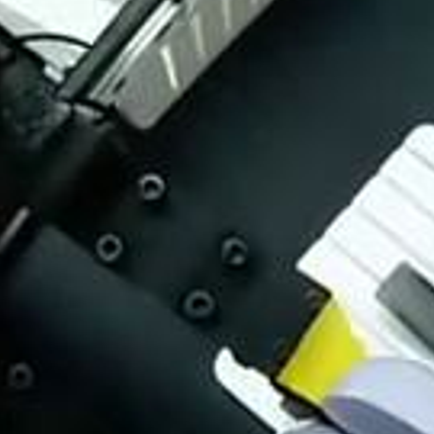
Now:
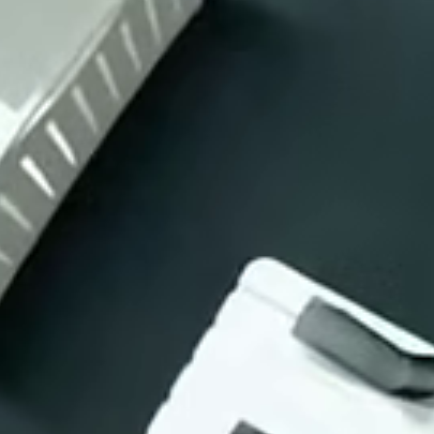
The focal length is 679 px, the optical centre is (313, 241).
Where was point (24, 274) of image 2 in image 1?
[185, 101]
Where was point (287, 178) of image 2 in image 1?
out of view
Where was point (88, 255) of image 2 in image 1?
[256, 95]
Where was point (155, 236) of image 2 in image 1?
[326, 88]
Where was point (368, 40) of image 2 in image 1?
out of view
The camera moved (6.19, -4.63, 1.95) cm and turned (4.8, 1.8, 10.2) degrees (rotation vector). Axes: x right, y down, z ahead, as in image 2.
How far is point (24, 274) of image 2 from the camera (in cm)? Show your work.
Same point in image 1: (185, 101)
Lens distortion: too large to triangulate
Depth by eye: about 32.4 cm
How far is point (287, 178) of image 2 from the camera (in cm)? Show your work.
Same point in image 1: out of view, so can't triangulate
Depth by eye: about 33.7 cm
